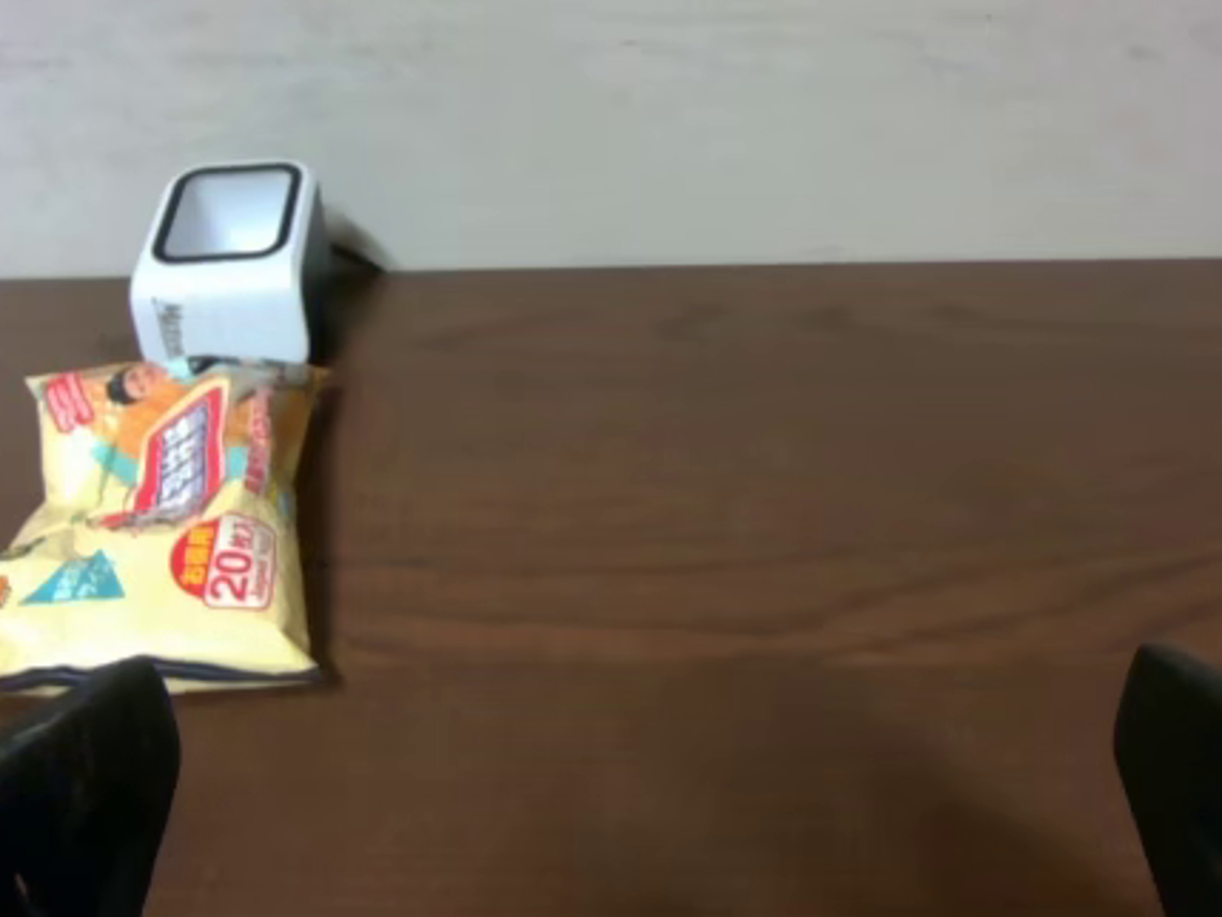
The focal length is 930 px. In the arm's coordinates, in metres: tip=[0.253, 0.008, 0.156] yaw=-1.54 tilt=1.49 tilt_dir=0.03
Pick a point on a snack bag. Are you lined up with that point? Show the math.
Snack bag: pixel (143, 568)
Spot straight below the gripper: below the image
Offset right in the image ≈ -0.165 m
Offset up in the image ≈ 0.169 m
Image right, in the arm's axes = (cos(yaw), sin(yaw)) = (cos(-1.54), sin(-1.54)) = (0.031, -1.000)
Image up, in the arm's axes = (-sin(yaw), cos(yaw)) = (1.000, 0.031)
Move = offset right × image right + offset up × image up = -0.165 × (0.031, -1.000) + 0.169 × (1.000, 0.031) = (0.164, 0.170) m
Target = tip + move = (0.253, 0.008) + (0.164, 0.170) = (0.417, 0.178) m
Length of the move = √(0.164² + 0.170²) = 0.236 m
Lined up (within 0.02 m)? 0.236 ≥ 0.02, so no
